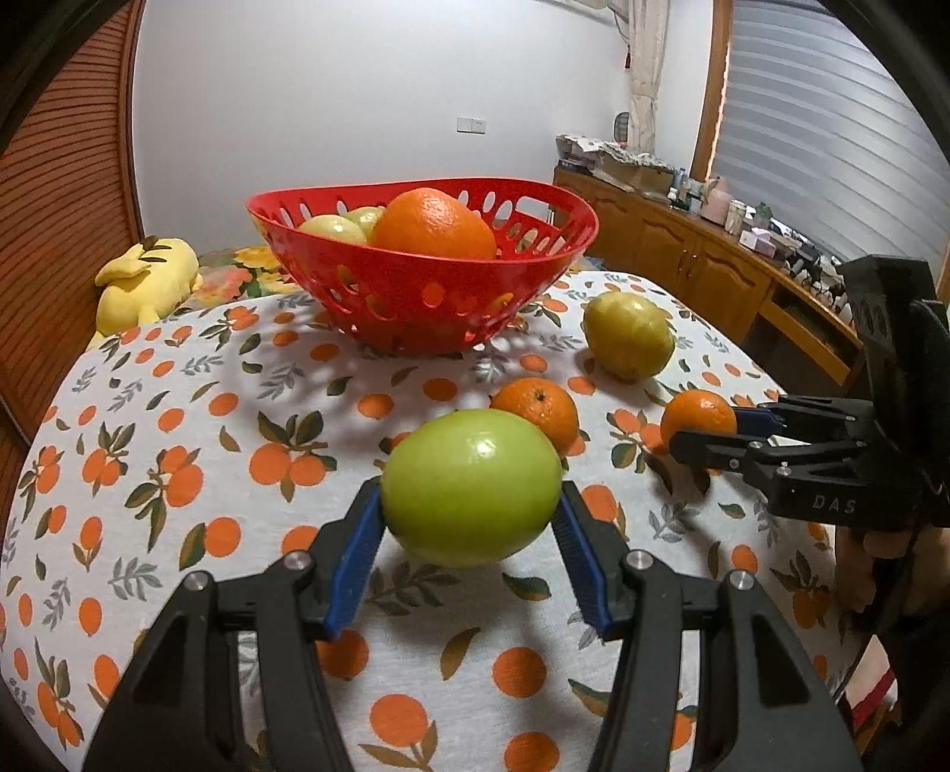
In distance from the camera, the green apple compared with the held orange seen at (698,419) is closer.
To be horizontally centred in the photo, the held orange seen at (698,419) would need to move left.
The green apple sits, compared with the held orange seen at (698,419), to the left in the photo.
